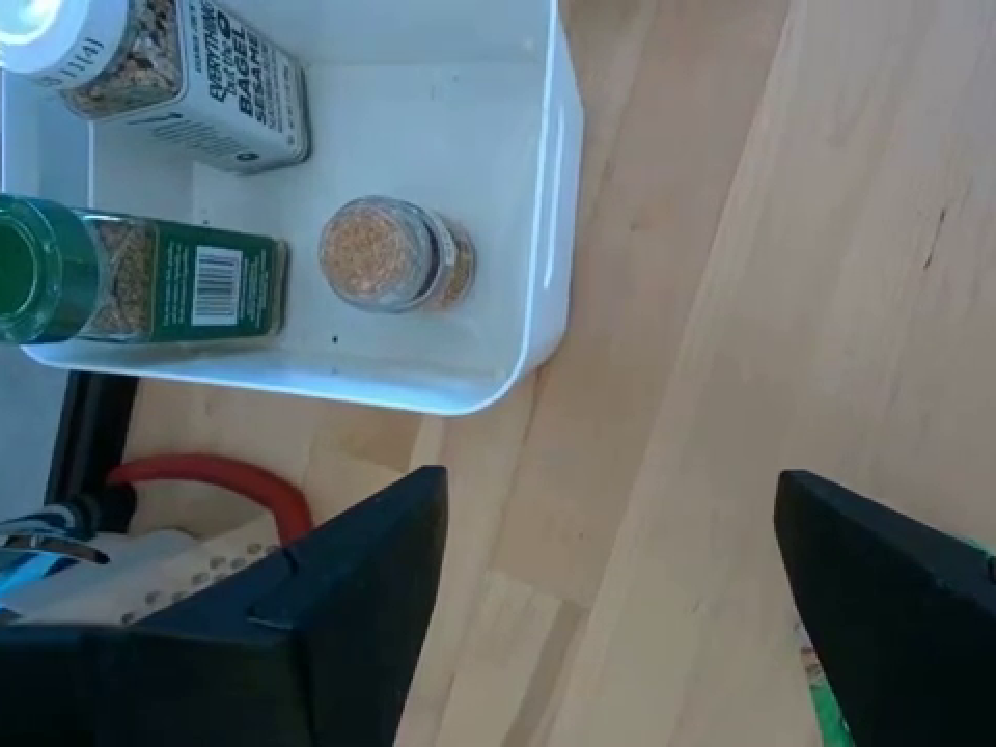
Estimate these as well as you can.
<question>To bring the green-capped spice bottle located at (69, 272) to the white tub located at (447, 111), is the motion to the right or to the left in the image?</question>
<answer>Right.</answer>
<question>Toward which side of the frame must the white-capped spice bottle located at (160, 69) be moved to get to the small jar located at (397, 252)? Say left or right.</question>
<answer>Right.</answer>
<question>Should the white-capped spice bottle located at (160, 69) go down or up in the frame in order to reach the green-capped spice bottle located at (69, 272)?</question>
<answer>Down.</answer>
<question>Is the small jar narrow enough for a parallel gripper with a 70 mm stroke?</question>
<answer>Yep.</answer>
